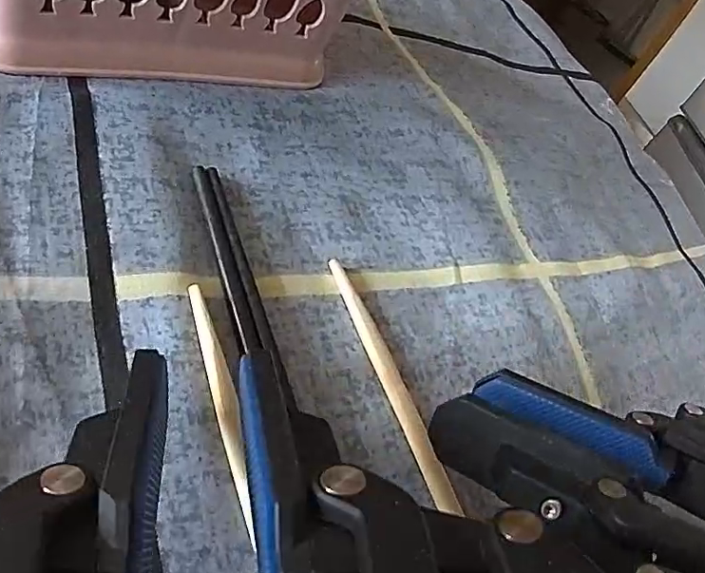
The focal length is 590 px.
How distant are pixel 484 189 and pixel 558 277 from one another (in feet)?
0.16

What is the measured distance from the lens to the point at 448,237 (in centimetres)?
21.8

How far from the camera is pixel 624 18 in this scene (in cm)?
334.5

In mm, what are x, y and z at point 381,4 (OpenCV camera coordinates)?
(23, -160, 310)

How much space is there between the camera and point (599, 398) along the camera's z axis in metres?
0.21

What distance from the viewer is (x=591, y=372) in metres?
0.22

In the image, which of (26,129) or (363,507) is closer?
(363,507)

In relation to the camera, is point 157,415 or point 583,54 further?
point 583,54

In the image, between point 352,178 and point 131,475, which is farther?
point 352,178

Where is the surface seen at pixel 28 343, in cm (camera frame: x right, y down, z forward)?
(-7.5, 1.5, 12.1)

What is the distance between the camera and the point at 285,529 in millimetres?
76

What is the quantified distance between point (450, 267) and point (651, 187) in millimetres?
225

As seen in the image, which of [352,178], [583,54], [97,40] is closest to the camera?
[97,40]

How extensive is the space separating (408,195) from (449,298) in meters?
0.04

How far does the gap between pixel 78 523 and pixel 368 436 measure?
9.6cm

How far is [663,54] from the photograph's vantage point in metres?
2.42

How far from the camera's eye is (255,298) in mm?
160

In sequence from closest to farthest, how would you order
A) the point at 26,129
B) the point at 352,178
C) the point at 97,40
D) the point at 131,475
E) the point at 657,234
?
1. the point at 131,475
2. the point at 26,129
3. the point at 97,40
4. the point at 352,178
5. the point at 657,234

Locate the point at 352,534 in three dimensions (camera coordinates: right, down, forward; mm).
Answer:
(1, 34, 77)

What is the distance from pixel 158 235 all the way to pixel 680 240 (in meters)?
0.32

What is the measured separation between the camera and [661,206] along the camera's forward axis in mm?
344

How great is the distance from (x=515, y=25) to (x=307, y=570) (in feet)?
1.40

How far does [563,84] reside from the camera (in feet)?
1.24
